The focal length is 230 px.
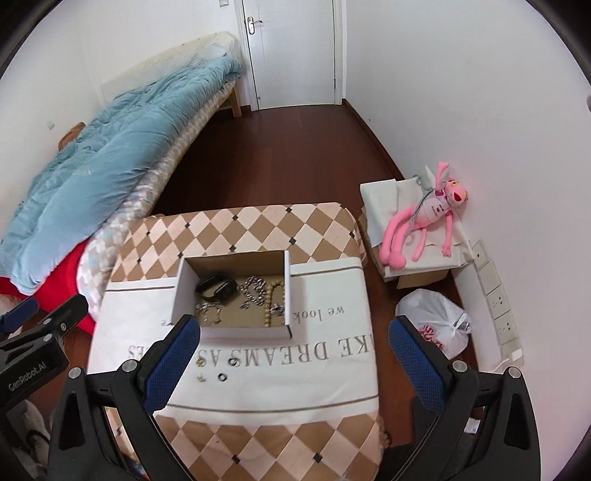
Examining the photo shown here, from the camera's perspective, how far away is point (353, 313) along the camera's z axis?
356 millimetres

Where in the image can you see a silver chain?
(254, 291)

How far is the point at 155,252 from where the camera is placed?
459mm

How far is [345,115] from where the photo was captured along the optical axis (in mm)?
1846

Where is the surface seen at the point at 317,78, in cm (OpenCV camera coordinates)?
(24.0, -170.6, 176.0)

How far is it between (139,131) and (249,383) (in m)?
0.83

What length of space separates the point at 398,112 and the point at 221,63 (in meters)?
1.29

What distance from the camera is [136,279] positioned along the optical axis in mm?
420

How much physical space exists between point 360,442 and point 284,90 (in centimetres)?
250.6

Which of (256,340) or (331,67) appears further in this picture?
(331,67)

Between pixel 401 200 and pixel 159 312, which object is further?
pixel 401 200

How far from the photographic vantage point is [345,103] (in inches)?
75.11

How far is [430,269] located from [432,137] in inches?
22.19

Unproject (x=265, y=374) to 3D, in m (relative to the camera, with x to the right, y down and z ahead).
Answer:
(-0.043, 0.186, 0.308)

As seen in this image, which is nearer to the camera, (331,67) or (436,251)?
(436,251)

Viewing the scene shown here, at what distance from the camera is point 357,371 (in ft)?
0.99

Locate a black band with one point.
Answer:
(217, 288)

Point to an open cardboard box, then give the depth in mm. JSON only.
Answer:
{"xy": [181, 289], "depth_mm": 335}

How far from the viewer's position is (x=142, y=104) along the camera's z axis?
120.2cm

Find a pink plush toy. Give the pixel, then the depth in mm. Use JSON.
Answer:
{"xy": [424, 218], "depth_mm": 724}

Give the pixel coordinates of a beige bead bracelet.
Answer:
(272,300)

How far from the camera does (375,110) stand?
130.2 centimetres

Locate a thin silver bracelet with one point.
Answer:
[208,312]
